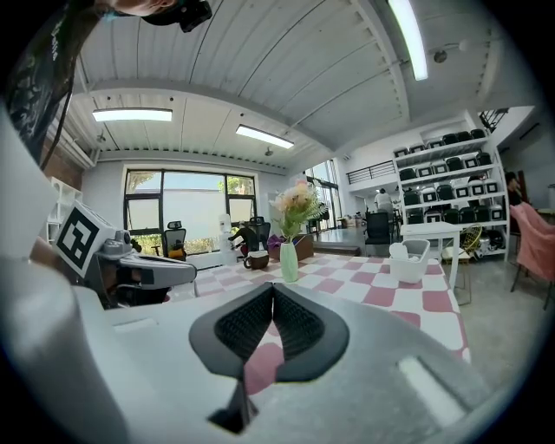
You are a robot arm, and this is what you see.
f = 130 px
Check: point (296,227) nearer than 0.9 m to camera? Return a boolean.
true
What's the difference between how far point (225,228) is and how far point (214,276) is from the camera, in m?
~2.51 m
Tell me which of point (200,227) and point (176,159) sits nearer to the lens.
point (176,159)
